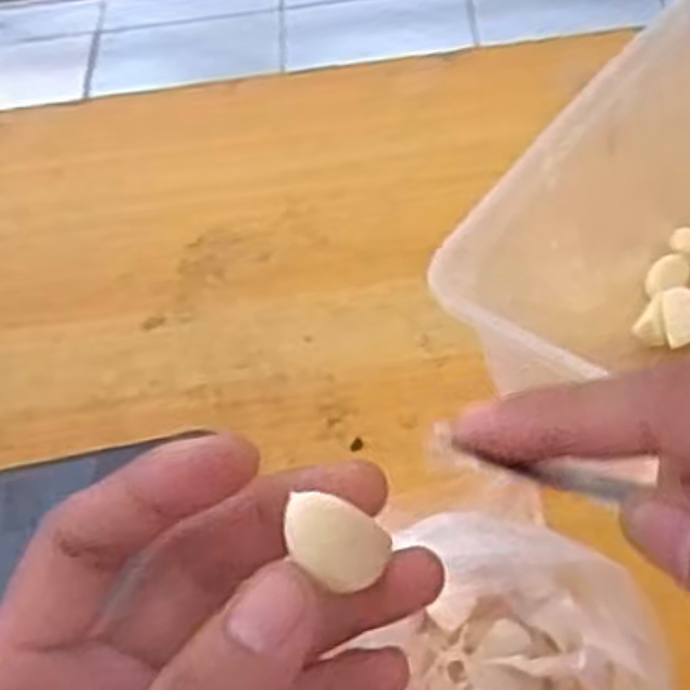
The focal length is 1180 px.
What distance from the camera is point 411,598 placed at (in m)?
0.238

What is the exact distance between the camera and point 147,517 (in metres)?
0.242

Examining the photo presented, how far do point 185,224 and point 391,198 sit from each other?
0.307 ft

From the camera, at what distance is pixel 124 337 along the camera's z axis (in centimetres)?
50.8

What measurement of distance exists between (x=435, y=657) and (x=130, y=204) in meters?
0.283

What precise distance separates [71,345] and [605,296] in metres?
0.223

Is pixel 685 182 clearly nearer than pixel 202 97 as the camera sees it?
Yes

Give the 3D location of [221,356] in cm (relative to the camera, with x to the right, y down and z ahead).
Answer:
(-4.9, 0.4, 49.0)

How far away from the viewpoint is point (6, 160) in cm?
59.1

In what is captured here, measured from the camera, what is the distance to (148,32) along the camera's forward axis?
192.9cm

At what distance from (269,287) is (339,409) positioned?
7.7 cm

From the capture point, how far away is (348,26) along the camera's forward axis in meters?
1.878

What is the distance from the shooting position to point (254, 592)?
22.8cm

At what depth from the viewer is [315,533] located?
0.748ft

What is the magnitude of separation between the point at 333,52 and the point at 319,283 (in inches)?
56.19

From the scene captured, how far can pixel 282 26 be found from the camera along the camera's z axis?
1897 mm

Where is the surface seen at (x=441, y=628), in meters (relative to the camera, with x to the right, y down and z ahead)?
(0.031, 0.090, 0.373)

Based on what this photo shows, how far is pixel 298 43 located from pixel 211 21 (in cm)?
15.3

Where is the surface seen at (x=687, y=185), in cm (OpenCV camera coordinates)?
(14.3, -6.7, 48.0)
